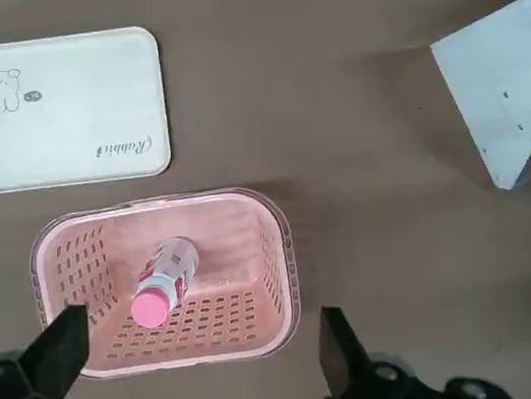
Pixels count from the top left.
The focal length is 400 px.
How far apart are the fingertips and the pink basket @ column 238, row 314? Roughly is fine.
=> roughly 41cm
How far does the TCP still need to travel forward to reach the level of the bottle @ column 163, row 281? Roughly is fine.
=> roughly 28cm
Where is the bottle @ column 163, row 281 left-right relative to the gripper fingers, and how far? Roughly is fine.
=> 7cm left
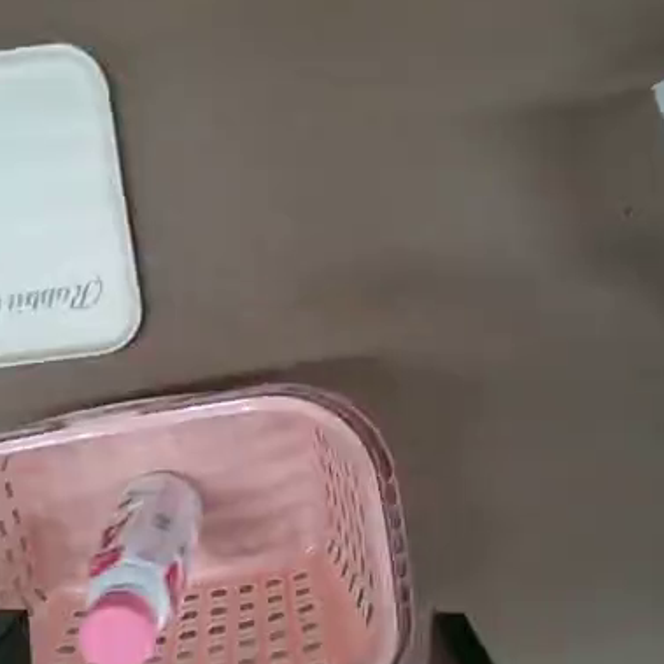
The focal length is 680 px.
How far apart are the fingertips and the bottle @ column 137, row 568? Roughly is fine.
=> roughly 24cm
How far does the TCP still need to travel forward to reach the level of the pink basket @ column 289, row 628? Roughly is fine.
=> roughly 30cm
